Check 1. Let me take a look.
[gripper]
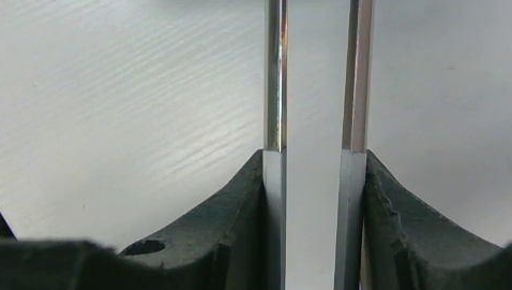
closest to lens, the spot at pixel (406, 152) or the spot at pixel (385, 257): The spot at pixel (385, 257).
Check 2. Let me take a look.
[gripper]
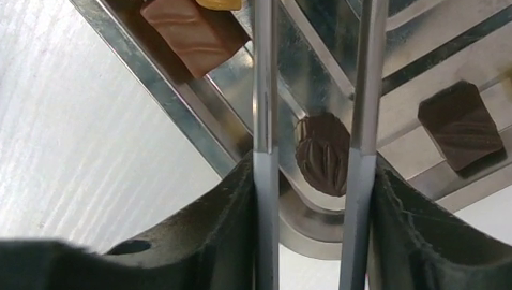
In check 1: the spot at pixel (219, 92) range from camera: 0.246 m.
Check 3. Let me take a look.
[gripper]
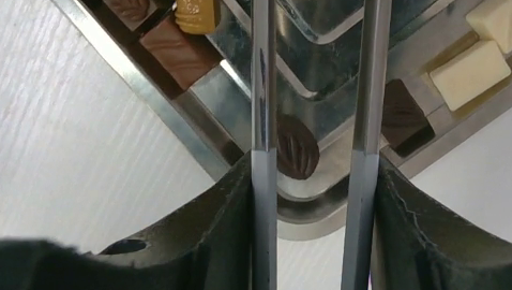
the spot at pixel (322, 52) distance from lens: 0.237 m.
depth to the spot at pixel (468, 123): 0.234 m.
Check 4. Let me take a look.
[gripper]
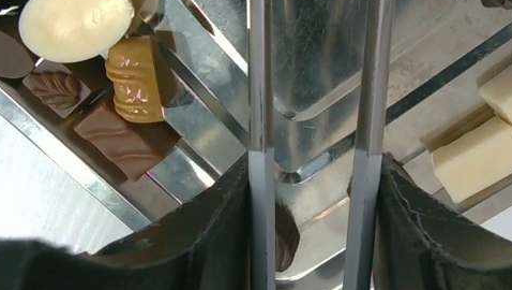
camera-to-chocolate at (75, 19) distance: 0.169 m.
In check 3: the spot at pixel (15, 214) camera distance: 0.285 m.
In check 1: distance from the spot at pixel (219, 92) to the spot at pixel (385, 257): 0.183 m.
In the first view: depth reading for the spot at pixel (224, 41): 0.240 m.
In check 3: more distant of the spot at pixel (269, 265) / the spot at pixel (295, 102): The spot at pixel (295, 102).
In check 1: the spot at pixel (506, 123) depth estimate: 0.233 m.
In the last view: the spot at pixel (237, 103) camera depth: 0.197 m.
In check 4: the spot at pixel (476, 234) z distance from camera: 0.077 m.
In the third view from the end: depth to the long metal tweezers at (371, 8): 0.112 m.
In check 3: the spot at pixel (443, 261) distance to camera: 0.059 m.
